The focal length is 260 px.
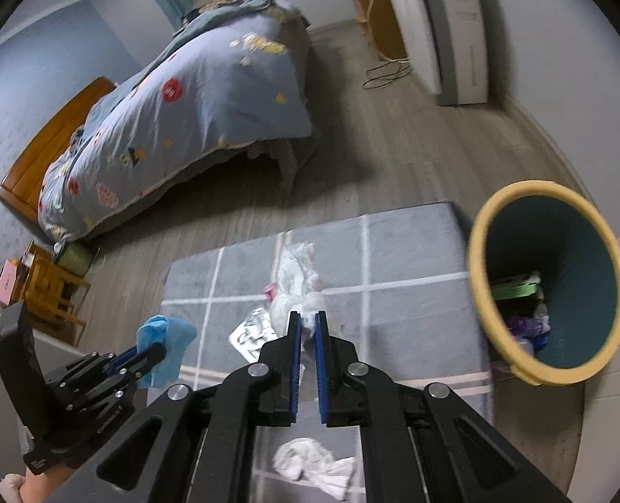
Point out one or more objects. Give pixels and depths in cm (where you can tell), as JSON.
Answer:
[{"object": "blue patterned duvet", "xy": [194, 124], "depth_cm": 62.9}, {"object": "silvery foil packet", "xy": [252, 332], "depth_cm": 32.5}, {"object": "white crumpled tissue", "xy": [298, 278], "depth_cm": 15.8}, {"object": "small wooden stool", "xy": [47, 286]}, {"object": "teal waste bin", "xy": [603, 236]}]

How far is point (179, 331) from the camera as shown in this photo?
20.0cm

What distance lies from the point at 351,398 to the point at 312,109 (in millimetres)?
1190

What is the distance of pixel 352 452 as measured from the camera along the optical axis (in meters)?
0.209

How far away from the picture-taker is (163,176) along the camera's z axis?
79.3 cm

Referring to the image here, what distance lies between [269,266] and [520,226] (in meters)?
0.387

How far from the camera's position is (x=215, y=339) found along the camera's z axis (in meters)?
0.350

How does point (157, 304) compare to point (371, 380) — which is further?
point (157, 304)

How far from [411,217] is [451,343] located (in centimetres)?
17.2

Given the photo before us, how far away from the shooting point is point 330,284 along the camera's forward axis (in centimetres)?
32.5

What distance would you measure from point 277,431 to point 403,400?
0.848 feet

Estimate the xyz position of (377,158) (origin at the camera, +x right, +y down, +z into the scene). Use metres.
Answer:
(0.207, -0.287, 0.734)

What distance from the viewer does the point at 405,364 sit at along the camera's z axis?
0.792 ft

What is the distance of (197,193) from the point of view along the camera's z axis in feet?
3.345

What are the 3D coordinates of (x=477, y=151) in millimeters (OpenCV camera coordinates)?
(507, -307, 611)

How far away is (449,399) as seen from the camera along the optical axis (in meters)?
0.059

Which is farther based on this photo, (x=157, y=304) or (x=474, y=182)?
(x=157, y=304)

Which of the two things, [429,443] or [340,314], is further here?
[340,314]
